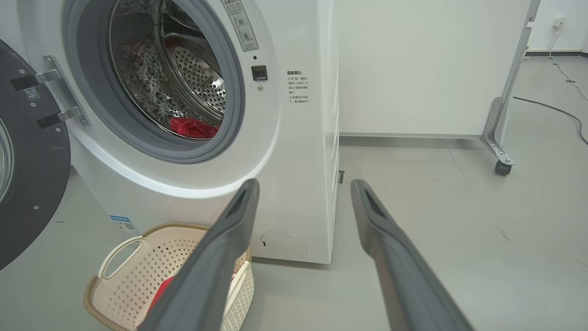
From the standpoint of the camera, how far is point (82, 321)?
0.487 metres

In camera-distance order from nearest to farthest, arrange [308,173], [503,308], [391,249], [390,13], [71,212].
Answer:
[391,249] → [308,173] → [503,308] → [390,13] → [71,212]

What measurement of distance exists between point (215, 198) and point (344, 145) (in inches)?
26.88

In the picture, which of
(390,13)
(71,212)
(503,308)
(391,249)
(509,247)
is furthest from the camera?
(71,212)

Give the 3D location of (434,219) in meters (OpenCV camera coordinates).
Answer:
(0.385, 0.149, 0.646)

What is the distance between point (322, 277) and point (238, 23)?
0.507 m

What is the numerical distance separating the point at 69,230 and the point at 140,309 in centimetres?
47.8

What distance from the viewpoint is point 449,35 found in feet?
2.270

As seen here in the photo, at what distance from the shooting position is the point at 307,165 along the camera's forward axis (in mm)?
383

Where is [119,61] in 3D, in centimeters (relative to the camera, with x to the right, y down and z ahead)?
(-35.3, -21.1, 46.8)

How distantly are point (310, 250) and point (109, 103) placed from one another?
0.488m

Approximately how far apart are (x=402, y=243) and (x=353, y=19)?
2.685 ft

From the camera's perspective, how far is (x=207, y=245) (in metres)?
0.069

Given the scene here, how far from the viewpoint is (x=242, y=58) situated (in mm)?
323

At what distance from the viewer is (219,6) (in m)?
0.290

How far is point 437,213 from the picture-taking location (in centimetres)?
66.6

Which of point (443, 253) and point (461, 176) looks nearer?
point (443, 253)

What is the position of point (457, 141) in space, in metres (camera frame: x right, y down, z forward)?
(0.677, -0.099, 0.963)

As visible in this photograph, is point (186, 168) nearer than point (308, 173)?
No

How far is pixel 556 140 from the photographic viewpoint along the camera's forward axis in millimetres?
899

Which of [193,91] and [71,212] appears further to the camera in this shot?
[71,212]

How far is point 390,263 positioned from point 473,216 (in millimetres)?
751

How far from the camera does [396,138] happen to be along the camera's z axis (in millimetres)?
1022
